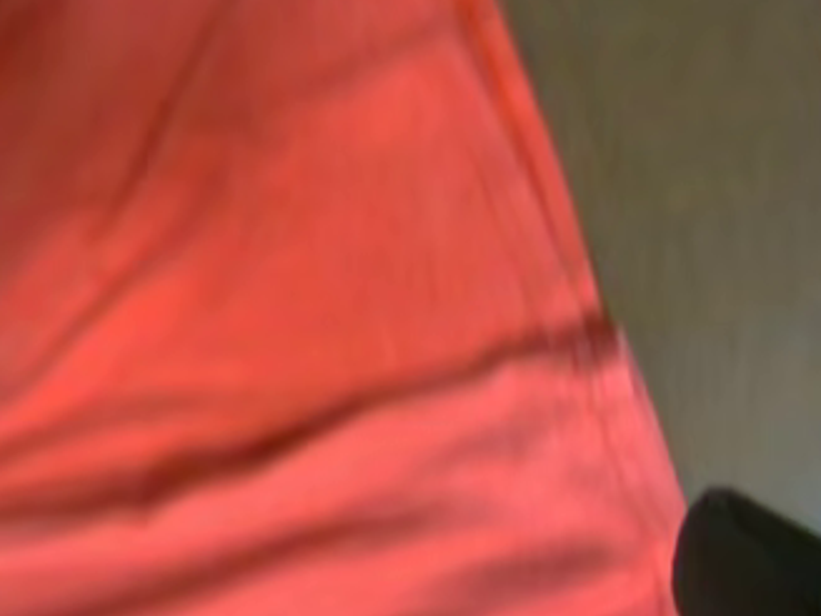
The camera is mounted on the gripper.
### Find: distance between gripper tips and the wrinkled orange cloth @ (98, 254). (Unit: cm)
approx 25.8 centimetres

